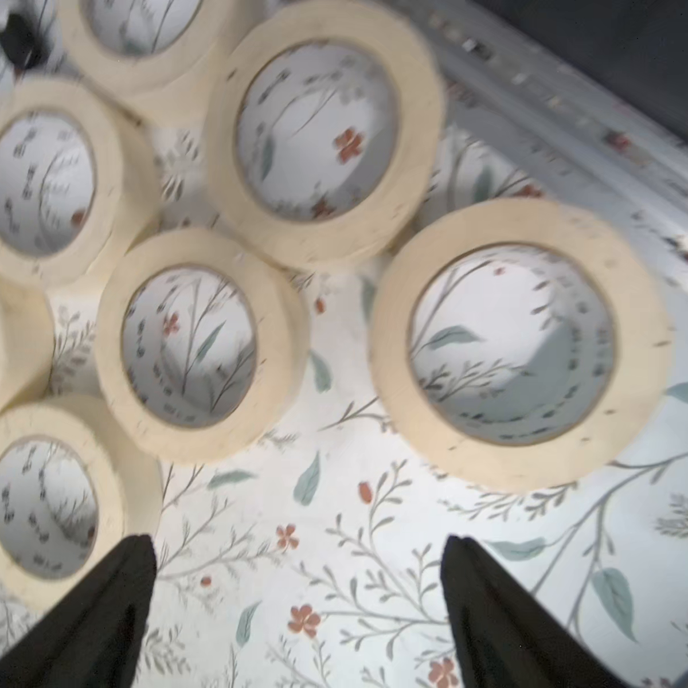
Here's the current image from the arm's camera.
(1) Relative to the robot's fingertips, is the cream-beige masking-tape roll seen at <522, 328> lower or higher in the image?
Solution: higher
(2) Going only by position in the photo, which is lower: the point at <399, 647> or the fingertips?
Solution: the point at <399, 647>
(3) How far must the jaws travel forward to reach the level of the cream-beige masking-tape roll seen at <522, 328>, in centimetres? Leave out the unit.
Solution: 11.6
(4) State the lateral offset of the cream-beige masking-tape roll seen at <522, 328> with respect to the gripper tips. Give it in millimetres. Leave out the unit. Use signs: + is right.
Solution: +111
